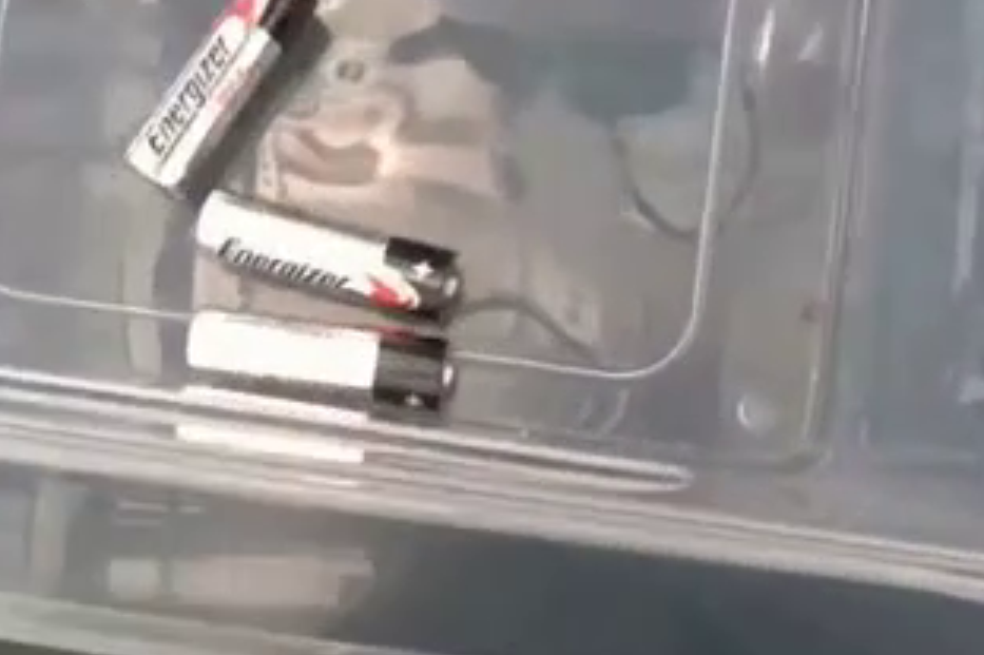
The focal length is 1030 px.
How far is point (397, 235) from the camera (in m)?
0.218
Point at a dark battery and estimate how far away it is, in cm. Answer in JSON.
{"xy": [390, 273], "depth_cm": 21.2}
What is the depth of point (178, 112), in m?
0.212
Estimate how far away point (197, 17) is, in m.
0.224
